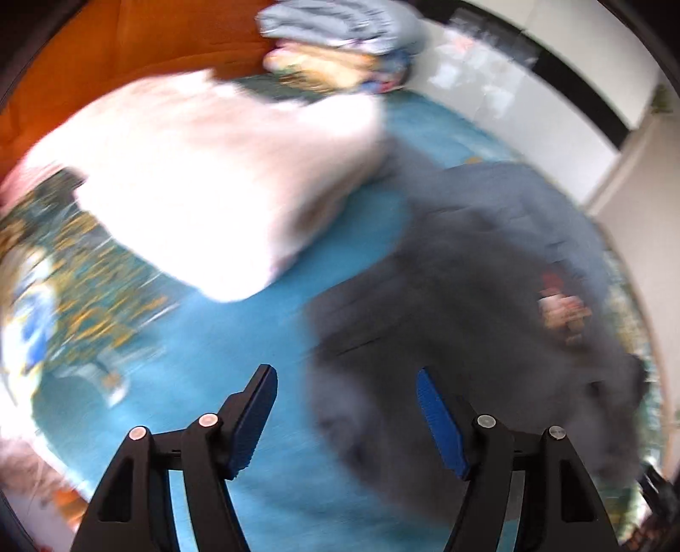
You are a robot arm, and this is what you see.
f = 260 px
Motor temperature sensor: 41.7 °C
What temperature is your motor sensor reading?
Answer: My motor temperature sensor reads 41.7 °C.
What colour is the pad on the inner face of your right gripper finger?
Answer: The pad is bright blue.
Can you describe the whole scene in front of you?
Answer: My two gripper fingers are above a bed with a blue patterned cover. A dark grey garment lies spread out on the right and a bunched white cloth is on the left. Folded fabrics are stacked at the far end, near an orange-brown surface and a white panel with a black stripe.
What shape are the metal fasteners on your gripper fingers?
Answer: Small and round.
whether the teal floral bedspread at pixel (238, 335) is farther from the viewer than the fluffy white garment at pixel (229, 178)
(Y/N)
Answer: Y
